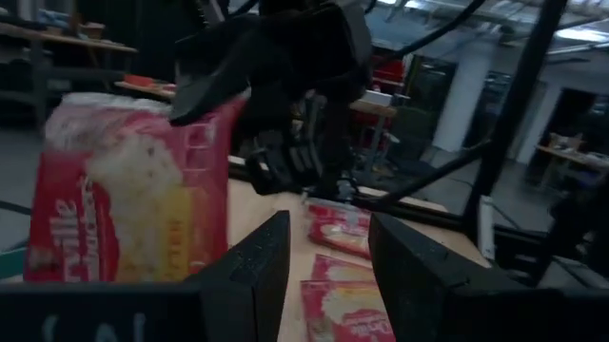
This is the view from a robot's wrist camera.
What's the z-distance of the spot at pixel (294, 69) from the camera?
1) 21.5 centimeters
2) 13.2 centimeters
Answer:
1
Based on this photo, what's the distance between the spot at pixel (294, 69) and the spot at pixel (143, 61)?
1) 88.7 centimeters
2) 258.3 centimeters
3) 440.8 centimeters
4) 151.4 centimeters
Answer:
3
What's the range from the camera to the spot at pixel (199, 90)?
1) 27.6 centimeters
2) 49.0 centimeters
3) 15.5 centimeters
Answer:
3
